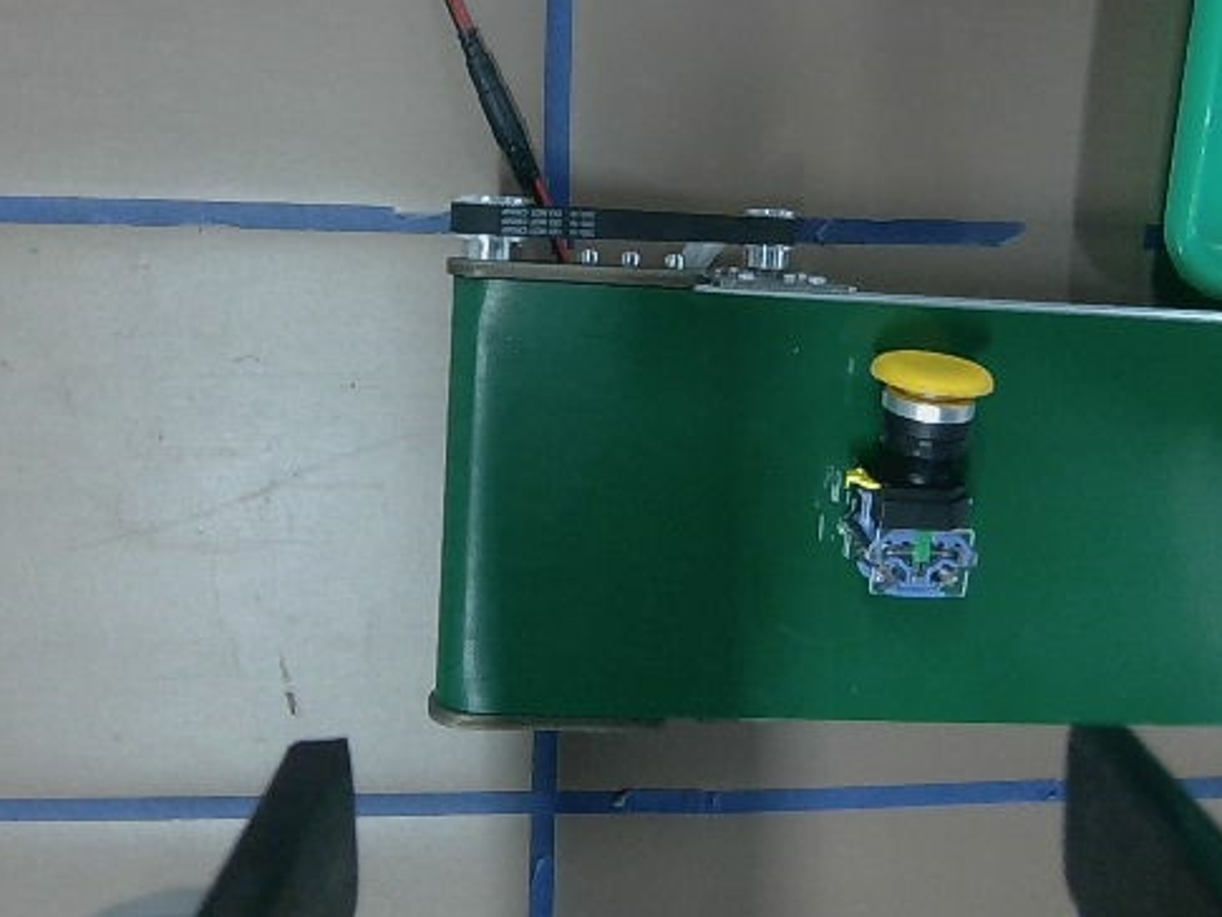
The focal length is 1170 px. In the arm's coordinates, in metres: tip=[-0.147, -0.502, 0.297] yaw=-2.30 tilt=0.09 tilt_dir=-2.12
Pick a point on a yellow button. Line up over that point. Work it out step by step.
Yellow button: pixel (923, 374)
Spot straight below the gripper: (587, 447)
Offset right in the image ≈ 0.111 m
Offset up in the image ≈ 0.021 m
Image right, in the arm's axes = (cos(yaw), sin(yaw)) = (cos(-2.30), sin(-2.30)) = (-0.666, -0.746)
Image up, in the arm's axes = (-sin(yaw), cos(yaw)) = (0.746, -0.666)
Move = offset right × image right + offset up × image up = 0.111 × (-0.666, -0.746) + 0.021 × (0.746, -0.666) = (-0.058, -0.097) m
Goal = tip + move = (-0.147, -0.502) + (-0.058, -0.097) = (-0.205, -0.599) m
Distance to move = √((-0.058)² + (-0.097)²) = 0.113 m
Lined up before the move (within 0.02 m)? 0.113 ≥ 0.02, so no
